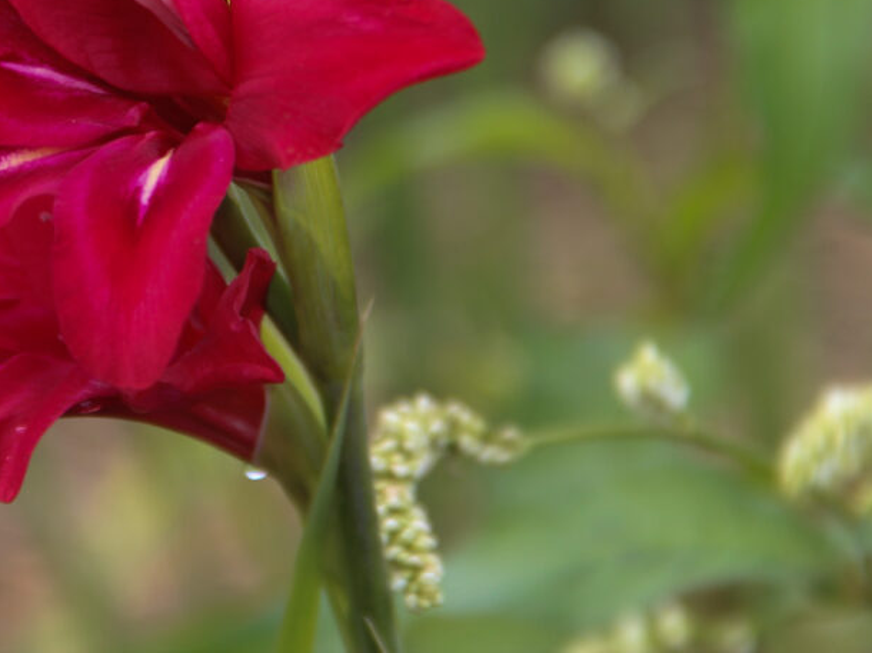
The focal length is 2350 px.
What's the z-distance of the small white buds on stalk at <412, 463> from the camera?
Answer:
Around 30.9 cm.
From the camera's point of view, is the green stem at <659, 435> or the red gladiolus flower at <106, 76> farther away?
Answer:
The green stem.
